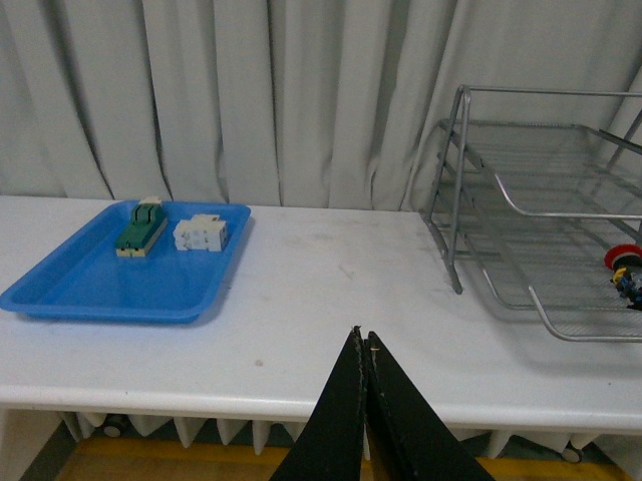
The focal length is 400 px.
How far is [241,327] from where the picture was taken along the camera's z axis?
1.615 feet

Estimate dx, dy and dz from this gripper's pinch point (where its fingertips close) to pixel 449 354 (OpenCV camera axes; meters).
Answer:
(0.141, 0.104, 0.362)

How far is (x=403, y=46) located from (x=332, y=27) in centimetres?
11.5

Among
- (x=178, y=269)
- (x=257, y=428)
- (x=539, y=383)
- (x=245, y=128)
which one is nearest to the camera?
(x=539, y=383)

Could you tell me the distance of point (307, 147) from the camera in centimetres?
72.4

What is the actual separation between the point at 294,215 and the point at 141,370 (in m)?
0.42

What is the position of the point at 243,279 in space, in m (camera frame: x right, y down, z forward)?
(-0.112, 0.047, 0.581)

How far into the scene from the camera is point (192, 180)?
763 millimetres

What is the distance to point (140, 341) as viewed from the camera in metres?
0.47

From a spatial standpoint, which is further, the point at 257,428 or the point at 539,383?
the point at 257,428

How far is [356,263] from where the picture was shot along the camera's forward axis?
628 mm

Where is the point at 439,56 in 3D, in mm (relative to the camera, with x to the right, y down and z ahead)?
(189, -301, 631)

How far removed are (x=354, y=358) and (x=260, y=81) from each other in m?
0.65

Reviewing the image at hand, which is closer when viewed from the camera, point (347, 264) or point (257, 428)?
point (347, 264)

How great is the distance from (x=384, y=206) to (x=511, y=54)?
0.33 m

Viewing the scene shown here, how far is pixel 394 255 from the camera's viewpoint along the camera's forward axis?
653mm

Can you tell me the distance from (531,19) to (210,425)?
125.2 cm

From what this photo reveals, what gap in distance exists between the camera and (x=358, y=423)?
0.07m

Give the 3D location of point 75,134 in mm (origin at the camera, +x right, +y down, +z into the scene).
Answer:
(-434, -198, 702)

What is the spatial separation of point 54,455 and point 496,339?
1.15 meters

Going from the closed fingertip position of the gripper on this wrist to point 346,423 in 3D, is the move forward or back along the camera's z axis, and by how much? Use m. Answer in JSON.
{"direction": "back", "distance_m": 0.034}

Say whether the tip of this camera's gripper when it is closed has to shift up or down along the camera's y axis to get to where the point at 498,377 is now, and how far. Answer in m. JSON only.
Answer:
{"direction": "down", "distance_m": 0.122}

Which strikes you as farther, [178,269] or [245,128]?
[245,128]

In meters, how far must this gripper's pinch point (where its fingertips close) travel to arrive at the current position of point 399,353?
0.38

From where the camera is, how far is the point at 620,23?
0.61 meters

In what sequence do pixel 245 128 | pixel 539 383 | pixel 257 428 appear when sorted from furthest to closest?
pixel 257 428, pixel 245 128, pixel 539 383

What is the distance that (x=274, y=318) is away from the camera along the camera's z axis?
509 millimetres
